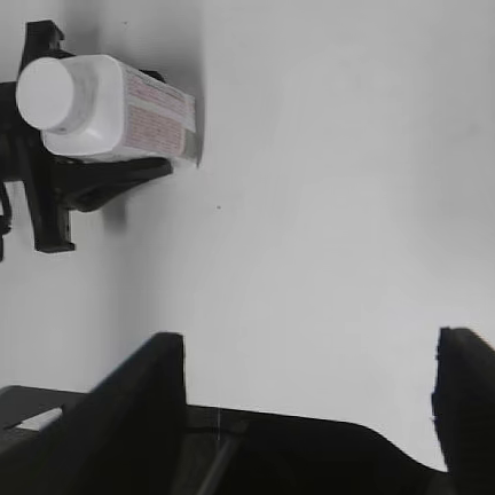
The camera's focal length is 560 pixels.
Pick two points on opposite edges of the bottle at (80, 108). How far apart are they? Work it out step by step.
Physical span ≈ 11.5 cm
Edges: (17, 108), (195, 109)
Span in the image = √((195 − 17)² + (109 − 108)²) = 178 px
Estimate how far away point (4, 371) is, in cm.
49.5
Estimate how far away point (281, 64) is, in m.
0.40
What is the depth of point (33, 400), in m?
0.49
